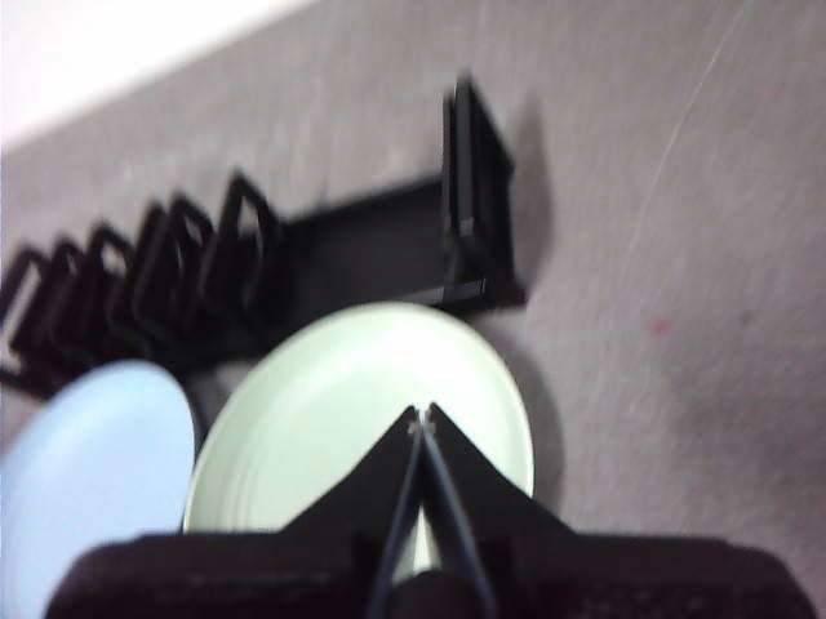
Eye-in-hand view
With respect to the gripper tips, the lateral displacement of the pale green plate at x=323, y=399 is 6.2 cm to the left.
Along where the gripper points, the separation between its tips and the pale green plate at x=323, y=399 is 20.1 cm.
